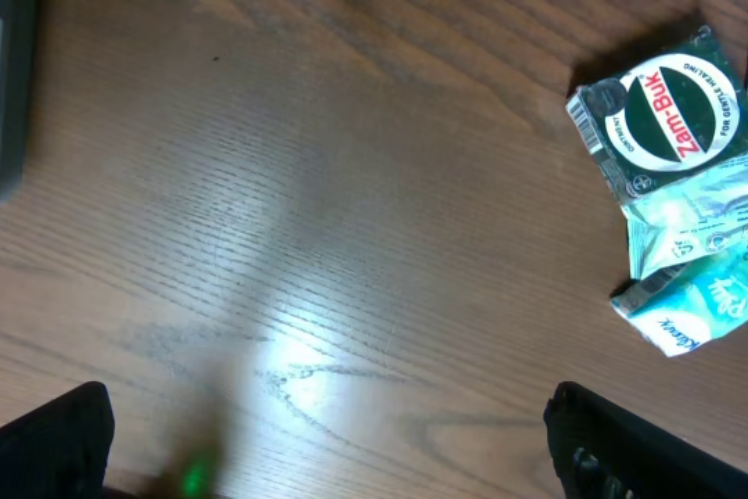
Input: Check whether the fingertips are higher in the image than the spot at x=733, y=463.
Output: Yes.
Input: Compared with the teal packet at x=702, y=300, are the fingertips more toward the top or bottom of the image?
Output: The fingertips are closer to the bottom edge than the teal packet at x=702, y=300.
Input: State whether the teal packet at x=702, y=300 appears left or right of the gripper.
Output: To reach the teal packet at x=702, y=300, the hand has to go right.
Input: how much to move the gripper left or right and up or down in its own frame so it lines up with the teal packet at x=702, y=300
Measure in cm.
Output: The sideways and vertical offset from the gripper's axis to the teal packet at x=702, y=300 is 21.6 centimeters to the right and 6.4 centimeters down.
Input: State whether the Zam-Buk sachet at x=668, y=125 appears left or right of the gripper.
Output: To reach the Zam-Buk sachet at x=668, y=125, the hand has to go right.
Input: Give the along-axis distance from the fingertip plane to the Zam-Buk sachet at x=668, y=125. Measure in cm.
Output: Depth-wise, along the approach, the Zam-Buk sachet at x=668, y=125 lies in front of the fingers by 14.8 centimeters.
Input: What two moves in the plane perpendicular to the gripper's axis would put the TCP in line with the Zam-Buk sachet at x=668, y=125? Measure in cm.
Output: Aligning the claw with the Zam-Buk sachet at x=668, y=125 in the gripper's frame takes 16.5 centimeters to the right and 3.2 centimeters up.
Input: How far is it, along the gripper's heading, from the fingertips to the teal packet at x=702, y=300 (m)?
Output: The axial distance from the jaws to the teal packet at x=702, y=300 is 0.144 meters.
